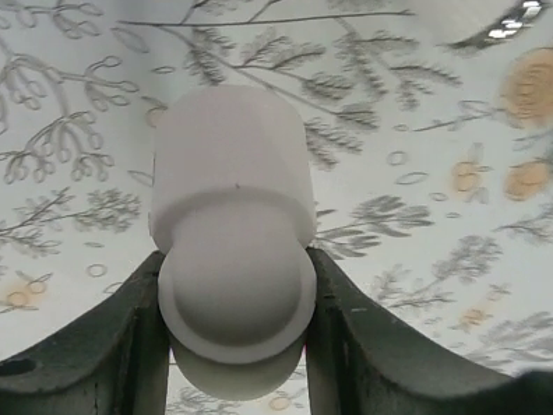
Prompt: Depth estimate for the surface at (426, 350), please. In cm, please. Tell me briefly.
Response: In camera coordinates, the surface at (426, 350) has a depth of 8 centimeters.

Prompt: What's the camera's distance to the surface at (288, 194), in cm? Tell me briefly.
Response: In this image, the depth of the surface at (288, 194) is roughly 11 centimeters.

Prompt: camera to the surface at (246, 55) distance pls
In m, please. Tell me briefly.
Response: From where the picture was taken, the surface at (246, 55) is about 0.17 meters away.

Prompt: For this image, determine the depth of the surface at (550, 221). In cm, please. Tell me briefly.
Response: The camera is separated from the surface at (550, 221) by 23 centimeters.

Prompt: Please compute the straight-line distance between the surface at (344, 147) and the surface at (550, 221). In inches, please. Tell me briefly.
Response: The distance of the surface at (344, 147) from the surface at (550, 221) is about 4 inches.

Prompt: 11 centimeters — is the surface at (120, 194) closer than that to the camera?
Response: no

